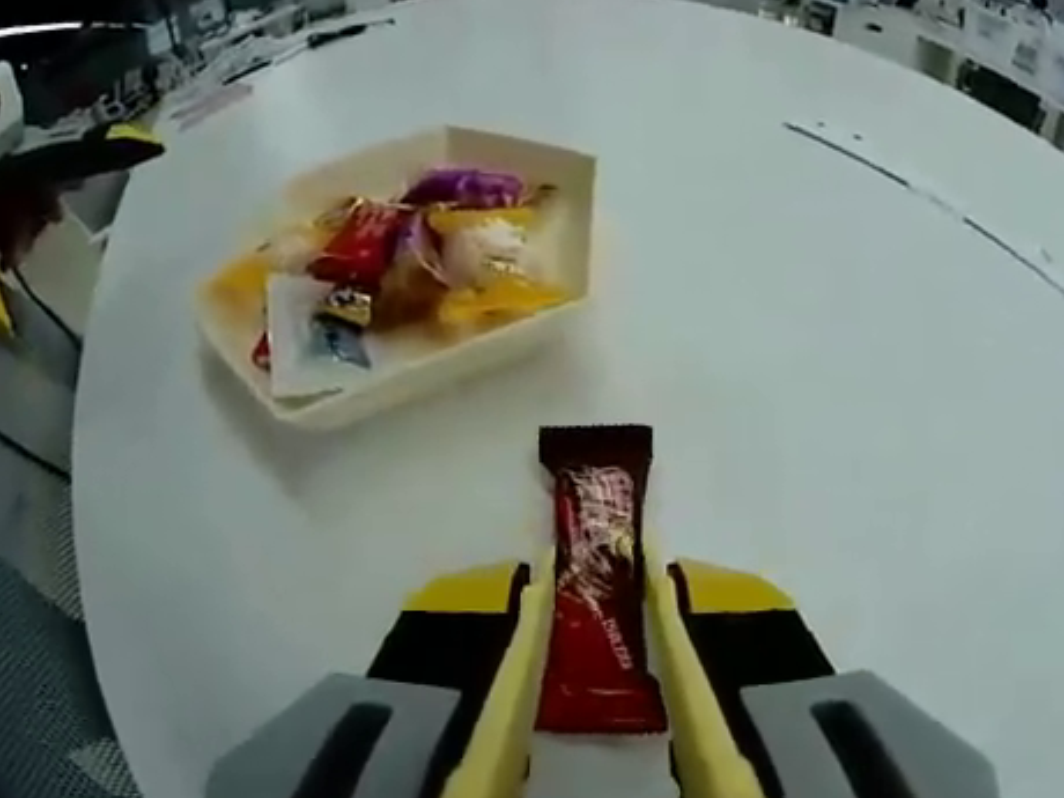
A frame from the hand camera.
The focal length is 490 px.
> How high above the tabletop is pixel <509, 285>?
2.0 centimetres
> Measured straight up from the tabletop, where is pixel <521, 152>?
2.8 centimetres
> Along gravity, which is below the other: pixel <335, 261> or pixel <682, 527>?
Pixel <682, 527>
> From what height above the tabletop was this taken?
15.1 centimetres
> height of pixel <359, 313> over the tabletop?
1.8 centimetres
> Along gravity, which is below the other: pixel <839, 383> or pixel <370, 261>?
Pixel <839, 383>
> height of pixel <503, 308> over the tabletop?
1.6 centimetres
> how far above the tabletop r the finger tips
1.8 centimetres
